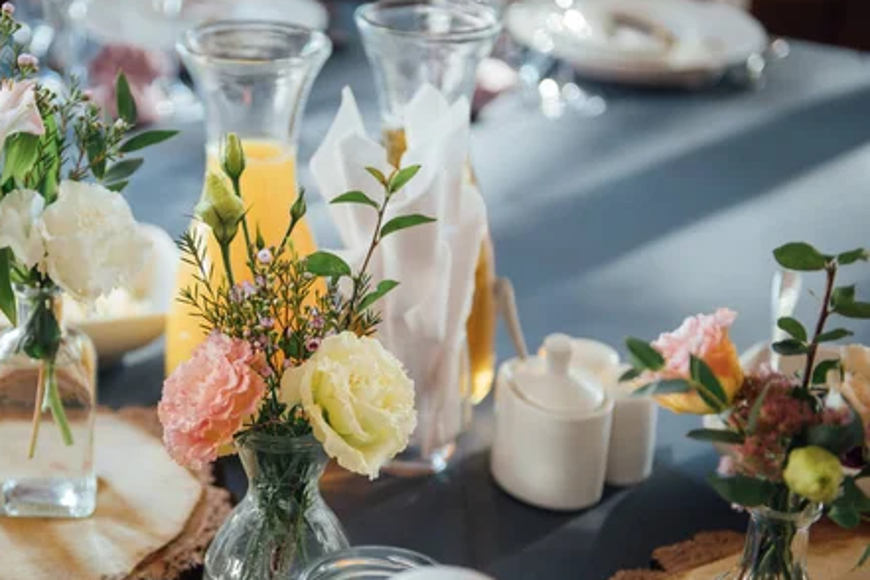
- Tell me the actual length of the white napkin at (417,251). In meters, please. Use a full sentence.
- The longest visible dimension of the white napkin at (417,251) is 0.201 m.
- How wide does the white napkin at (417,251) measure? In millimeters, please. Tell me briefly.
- The white napkin at (417,251) is roughly 82 mm across.
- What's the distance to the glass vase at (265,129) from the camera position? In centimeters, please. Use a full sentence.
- From the viewpoint of this photo, the glass vase at (265,129) is 121.7 cm away.
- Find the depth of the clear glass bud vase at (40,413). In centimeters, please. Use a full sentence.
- The depth of the clear glass bud vase at (40,413) is 114.6 cm.
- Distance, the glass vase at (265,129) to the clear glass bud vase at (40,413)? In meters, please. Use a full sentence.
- The straight-line distance between the glass vase at (265,129) and the clear glass bud vase at (40,413) is 0.215 m.
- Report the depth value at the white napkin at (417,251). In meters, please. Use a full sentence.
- Measured from the camera, the white napkin at (417,251) is 1.190 m away.
